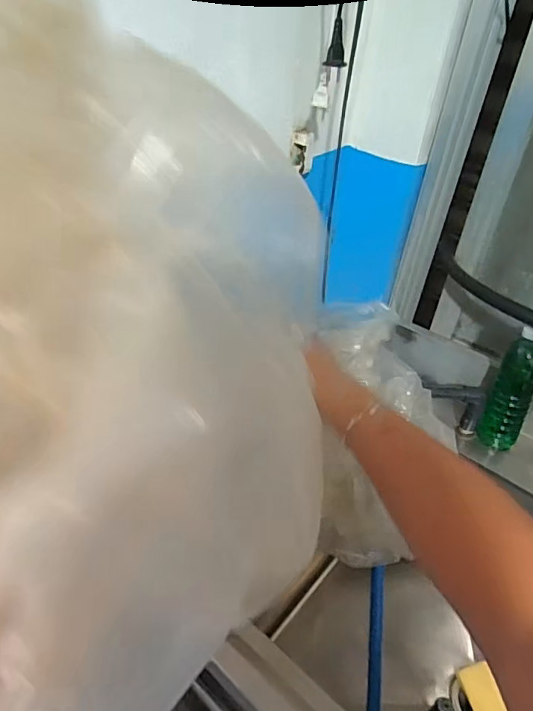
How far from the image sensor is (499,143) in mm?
786

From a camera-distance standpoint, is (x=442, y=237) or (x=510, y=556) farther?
(x=442, y=237)

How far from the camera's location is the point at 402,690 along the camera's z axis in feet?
2.843

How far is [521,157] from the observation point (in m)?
0.779

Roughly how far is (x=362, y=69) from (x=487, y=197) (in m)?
0.298

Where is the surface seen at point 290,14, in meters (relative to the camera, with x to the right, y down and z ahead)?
(0.030, -0.428, 0.608)

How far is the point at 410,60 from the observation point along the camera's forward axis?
0.724 metres

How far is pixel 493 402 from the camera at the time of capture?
2.561ft

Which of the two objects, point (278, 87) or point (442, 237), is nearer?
point (278, 87)

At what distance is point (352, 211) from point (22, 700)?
85.7cm

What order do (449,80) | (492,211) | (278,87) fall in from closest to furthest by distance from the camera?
(278,87), (449,80), (492,211)

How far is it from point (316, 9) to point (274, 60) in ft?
0.320

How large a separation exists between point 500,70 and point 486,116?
0.066 metres

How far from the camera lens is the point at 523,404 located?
0.758 metres

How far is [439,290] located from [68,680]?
909mm

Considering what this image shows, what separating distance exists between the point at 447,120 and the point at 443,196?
0.126m

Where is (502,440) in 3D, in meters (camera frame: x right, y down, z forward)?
(0.390, 0.140, 0.801)

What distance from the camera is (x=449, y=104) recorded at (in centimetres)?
75.1

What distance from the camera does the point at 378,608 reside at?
75.1 cm

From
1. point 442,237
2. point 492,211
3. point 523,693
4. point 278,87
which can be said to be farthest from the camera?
point 442,237

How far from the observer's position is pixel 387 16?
716 mm

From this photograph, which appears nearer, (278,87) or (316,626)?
(278,87)

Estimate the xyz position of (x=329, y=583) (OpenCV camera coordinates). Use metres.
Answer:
(0.137, 0.495, 1.051)
